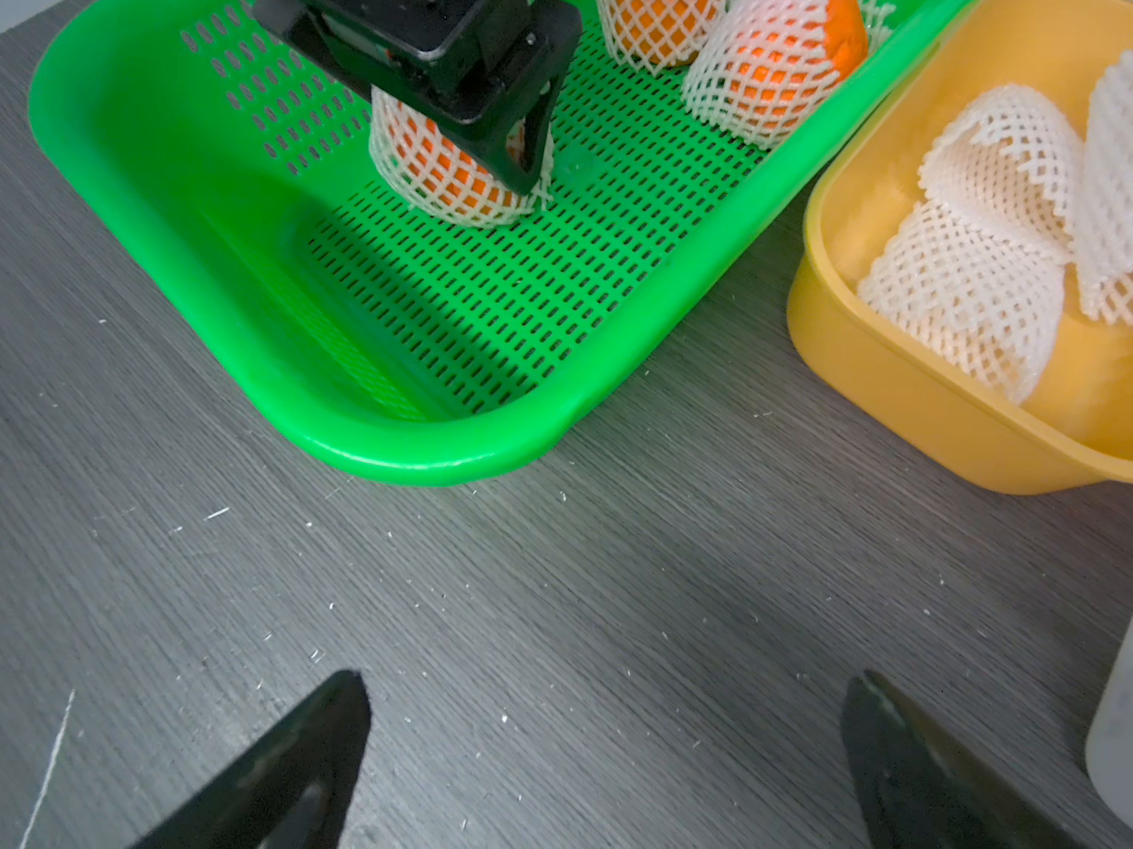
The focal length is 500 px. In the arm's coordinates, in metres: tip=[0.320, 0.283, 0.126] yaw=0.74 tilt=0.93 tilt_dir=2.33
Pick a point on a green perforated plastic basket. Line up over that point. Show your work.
Green perforated plastic basket: at (425, 345)
Spot straight below the gripper: (622, 685)
Gap right in the picture ≈ -0.099 m
Gap up in the picture ≈ 0.139 m
Picture right, in the arm's axes = (cos(yaw), sin(yaw)) = (cos(0.74), sin(0.74)) = (0.738, 0.674)
Picture up, in the arm's axes = (-sin(yaw), cos(yaw)) = (-0.674, 0.738)
Move = gap right * picture right + gap up * picture up = -0.099 * (0.738, 0.674) + 0.139 * (-0.674, 0.738) = (-0.167, 0.036) m
Target = tip + move = (0.320, 0.283) + (-0.167, 0.036) = (0.153, 0.319) m
Distance to move = sqrt((-0.167)^2 + 0.036^2) = 0.171 m
Lined up before the move (within 0.02 m)? 0.171 >= 0.02, so no
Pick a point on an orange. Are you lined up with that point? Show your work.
Orange: at (666, 1)
Spot straight below the gripper: (622, 685)
Gap right in the picture ≈ 0.024 m
Gap up in the picture ≈ 0.314 m
Picture right, in the arm's axes = (cos(yaw), sin(yaw)) = (cos(0.74), sin(0.74)) = (0.738, 0.674)
Picture up, in the arm's axes = (-sin(yaw), cos(yaw)) = (-0.674, 0.738)
Move = gap right * picture right + gap up * picture up = 0.024 * (0.738, 0.674) + 0.314 * (-0.674, 0.738) = (-0.194, 0.248) m
Target = tip + move = (0.320, 0.283) + (-0.194, 0.248) = (0.126, 0.531) m
Distance to move = sqrt((-0.194)^2 + 0.248^2) = 0.315 m
Lined up (within 0.02 m)? 0.315 >= 0.02, so no
